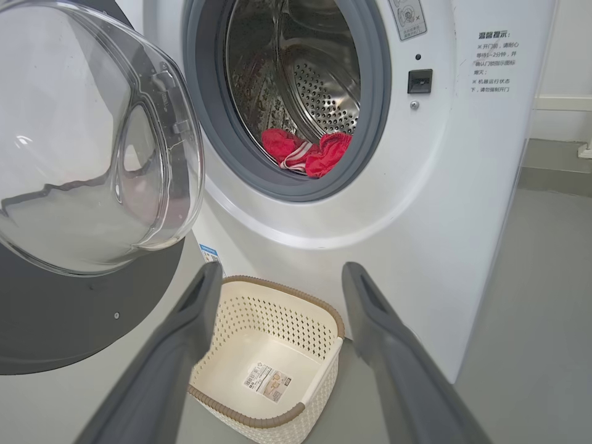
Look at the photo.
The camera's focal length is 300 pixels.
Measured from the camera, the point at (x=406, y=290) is 428 mm away.
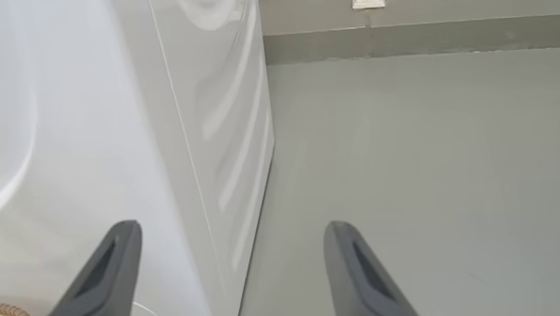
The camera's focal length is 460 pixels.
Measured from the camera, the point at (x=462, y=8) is 1030 mm away.
